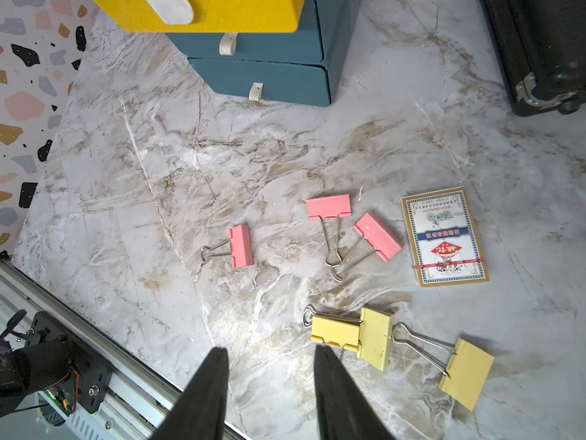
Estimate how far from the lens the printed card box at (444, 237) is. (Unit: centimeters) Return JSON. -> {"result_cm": 26.2}
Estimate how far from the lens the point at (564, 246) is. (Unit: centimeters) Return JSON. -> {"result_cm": 25.5}
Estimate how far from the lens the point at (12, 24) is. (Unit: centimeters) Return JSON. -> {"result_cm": 41.9}
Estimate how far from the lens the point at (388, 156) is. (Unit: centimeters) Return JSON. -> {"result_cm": 30.4}
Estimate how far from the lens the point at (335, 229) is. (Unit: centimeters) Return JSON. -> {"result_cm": 30.7}
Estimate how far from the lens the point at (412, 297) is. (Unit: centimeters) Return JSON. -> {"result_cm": 27.8}
